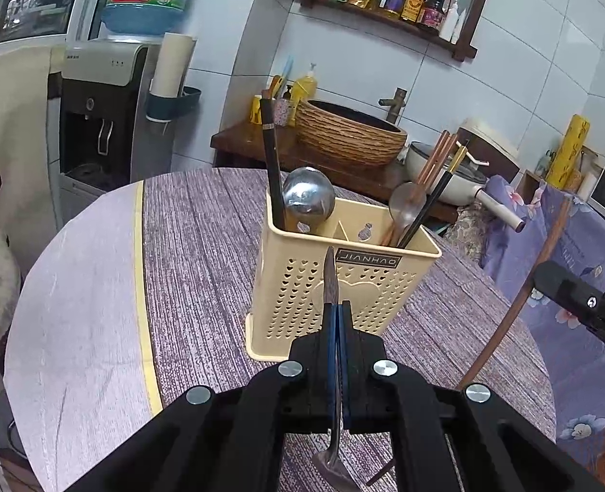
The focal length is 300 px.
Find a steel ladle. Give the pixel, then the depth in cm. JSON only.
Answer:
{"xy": [309, 199], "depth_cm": 24.2}

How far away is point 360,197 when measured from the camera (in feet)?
2.28

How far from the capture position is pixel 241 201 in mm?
528

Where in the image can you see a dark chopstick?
[271,171]

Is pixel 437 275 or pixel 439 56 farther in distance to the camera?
pixel 439 56

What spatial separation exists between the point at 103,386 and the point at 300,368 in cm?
23.3

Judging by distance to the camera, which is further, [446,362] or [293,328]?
[446,362]

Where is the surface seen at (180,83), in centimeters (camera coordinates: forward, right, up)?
(62.8, -32.5, 40.6)

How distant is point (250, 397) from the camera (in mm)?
68

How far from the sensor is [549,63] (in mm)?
803

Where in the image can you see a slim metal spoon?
(336, 466)

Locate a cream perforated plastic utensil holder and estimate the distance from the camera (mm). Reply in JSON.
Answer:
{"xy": [291, 288], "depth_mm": 222}

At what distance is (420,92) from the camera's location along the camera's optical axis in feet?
3.44

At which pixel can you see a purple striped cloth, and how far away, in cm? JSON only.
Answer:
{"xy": [200, 248], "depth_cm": 39.4}

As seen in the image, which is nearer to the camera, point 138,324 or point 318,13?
point 138,324

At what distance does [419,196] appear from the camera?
252 mm

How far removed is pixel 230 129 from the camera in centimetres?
91.9

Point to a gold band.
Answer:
(458, 158)

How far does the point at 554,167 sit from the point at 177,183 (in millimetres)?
1398

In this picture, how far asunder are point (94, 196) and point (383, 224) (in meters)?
0.84

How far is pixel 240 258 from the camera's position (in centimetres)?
39.8

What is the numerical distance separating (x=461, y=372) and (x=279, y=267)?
0.934 ft

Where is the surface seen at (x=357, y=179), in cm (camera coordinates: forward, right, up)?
(82.0, 15.6, 18.9)
